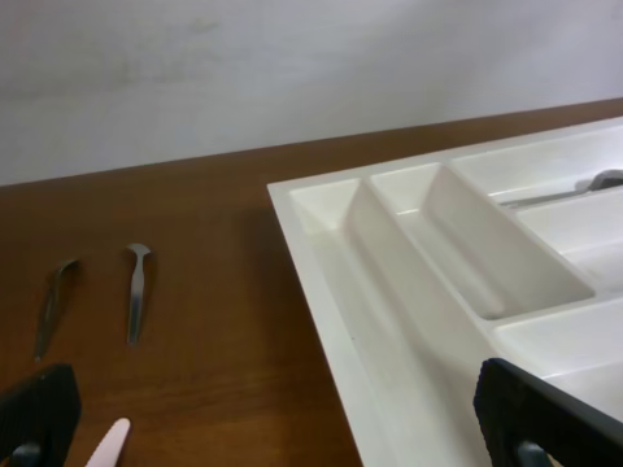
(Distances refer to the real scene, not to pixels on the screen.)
What's the length of the vector from point (331,234) to point (589,104)?
48.3cm

What's the length of the vector from point (580,66) to point (414,385)?
56.7cm

What's the length of the vector from point (484,327) to point (291,84)?
42.2cm

camera to point (291,84) distance pls
56.4cm

Figure out whether point (484,327) or point (580,66) is nearer the camera.
point (484,327)

Where along the depth axis is point (414,385), counting from the camera?
28.2cm

Which is nearer to the camera, would you say: point (121,392) or point (331,234)?
point (121,392)

Need depth of point (589,104) from the camera.
64.1cm

